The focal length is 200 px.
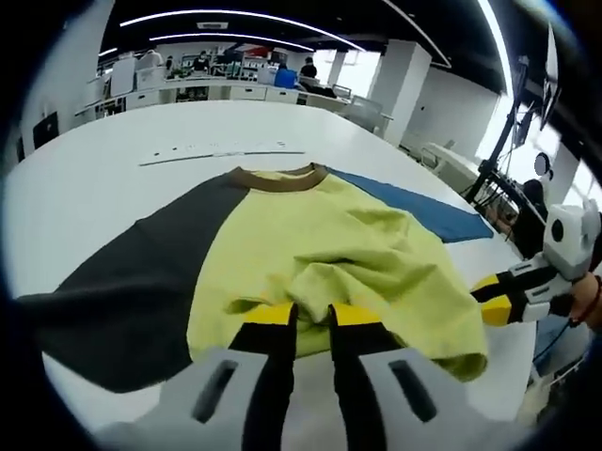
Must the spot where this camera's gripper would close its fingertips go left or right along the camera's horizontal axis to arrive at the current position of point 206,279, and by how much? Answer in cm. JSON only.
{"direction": "left", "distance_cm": 7.2}

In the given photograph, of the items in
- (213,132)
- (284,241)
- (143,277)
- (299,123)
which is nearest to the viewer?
(143,277)

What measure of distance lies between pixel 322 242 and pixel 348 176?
175 millimetres

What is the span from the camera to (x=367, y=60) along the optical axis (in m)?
4.24

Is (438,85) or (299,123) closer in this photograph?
(299,123)

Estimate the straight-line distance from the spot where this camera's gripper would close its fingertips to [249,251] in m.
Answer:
0.06

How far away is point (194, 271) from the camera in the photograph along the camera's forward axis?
0.13m

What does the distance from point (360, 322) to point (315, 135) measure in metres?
0.47

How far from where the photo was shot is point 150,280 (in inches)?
4.15

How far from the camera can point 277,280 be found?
138 millimetres

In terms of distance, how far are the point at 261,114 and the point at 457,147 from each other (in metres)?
4.83

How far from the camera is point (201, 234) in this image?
0.507 feet

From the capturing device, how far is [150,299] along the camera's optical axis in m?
0.10

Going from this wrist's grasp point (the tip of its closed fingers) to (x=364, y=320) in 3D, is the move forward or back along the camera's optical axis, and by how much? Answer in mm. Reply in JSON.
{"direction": "back", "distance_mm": 36}

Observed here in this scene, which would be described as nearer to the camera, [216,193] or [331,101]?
[216,193]

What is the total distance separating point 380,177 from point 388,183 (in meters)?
0.02

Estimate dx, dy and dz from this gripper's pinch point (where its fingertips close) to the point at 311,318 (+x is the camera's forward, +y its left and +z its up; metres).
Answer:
(-0.006, -0.004, -0.013)

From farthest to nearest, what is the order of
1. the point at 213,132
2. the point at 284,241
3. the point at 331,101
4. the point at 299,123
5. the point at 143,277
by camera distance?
the point at 331,101 > the point at 299,123 > the point at 213,132 > the point at 284,241 > the point at 143,277

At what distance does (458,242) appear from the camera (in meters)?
0.27

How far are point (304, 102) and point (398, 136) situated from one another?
247.9 centimetres

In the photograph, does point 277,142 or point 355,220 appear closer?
point 355,220

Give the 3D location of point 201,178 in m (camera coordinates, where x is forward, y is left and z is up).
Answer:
(0.222, 0.138, 0.054)

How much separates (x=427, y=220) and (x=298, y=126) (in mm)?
411

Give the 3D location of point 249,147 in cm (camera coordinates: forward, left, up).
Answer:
(32.3, 10.6, 12.9)

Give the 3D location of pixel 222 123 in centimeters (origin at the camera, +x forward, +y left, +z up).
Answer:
(40.6, 21.2, 23.3)

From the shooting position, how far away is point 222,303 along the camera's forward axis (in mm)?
113

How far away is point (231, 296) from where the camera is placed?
0.12 meters
